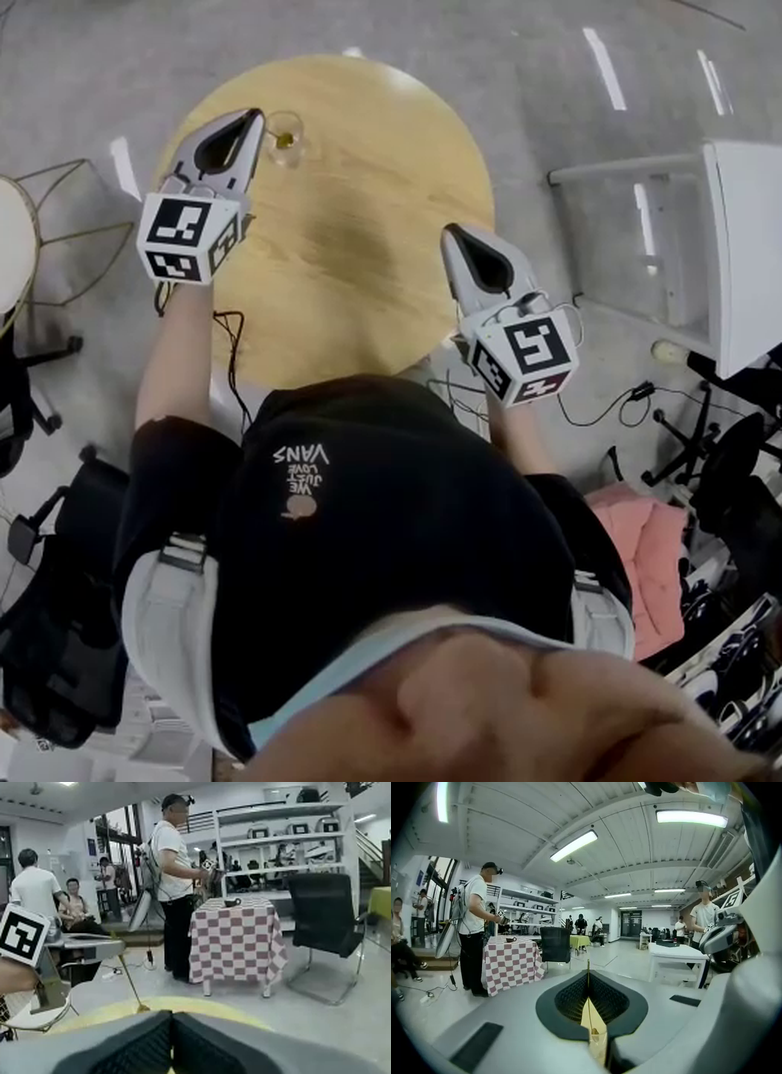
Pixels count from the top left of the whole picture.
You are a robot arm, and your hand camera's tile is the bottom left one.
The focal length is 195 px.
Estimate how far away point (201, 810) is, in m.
7.66
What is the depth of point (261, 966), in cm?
143.2
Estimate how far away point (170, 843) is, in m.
1.49
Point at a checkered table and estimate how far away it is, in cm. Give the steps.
Position in the image: (236, 938)
Endpoints: (190, 947), (284, 947)
Apparent size = 284 - 190 = 94 px
Real size ~ 71.3 cm
Distance from the camera = focal length * real size / apparent size = 195 * 71.3 / 94 = 147.9 cm
